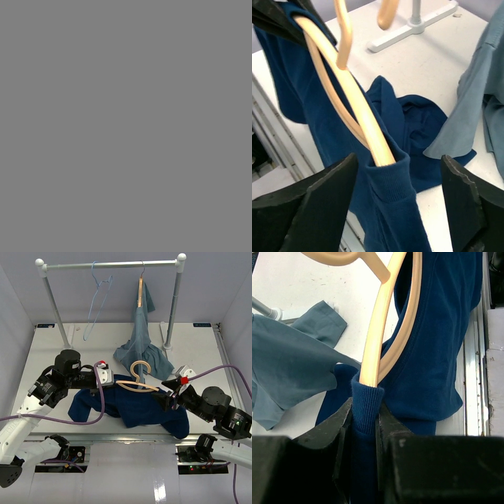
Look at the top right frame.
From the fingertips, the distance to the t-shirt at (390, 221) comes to 0.040 metres.
